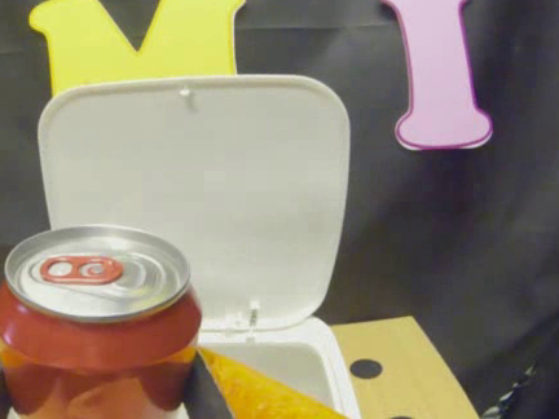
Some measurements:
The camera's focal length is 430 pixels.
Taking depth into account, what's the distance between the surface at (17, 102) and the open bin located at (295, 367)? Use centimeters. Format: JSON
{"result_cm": 61.5}
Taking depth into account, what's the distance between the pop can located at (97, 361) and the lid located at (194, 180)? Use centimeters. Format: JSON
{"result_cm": 17.2}
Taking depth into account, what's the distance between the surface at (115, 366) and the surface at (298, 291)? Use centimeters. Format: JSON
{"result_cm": 20.7}
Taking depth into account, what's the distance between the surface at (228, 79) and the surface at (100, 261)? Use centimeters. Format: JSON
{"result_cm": 15.5}
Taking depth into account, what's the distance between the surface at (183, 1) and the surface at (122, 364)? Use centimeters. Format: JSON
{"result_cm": 61.5}
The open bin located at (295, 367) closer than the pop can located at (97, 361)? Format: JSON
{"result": false}
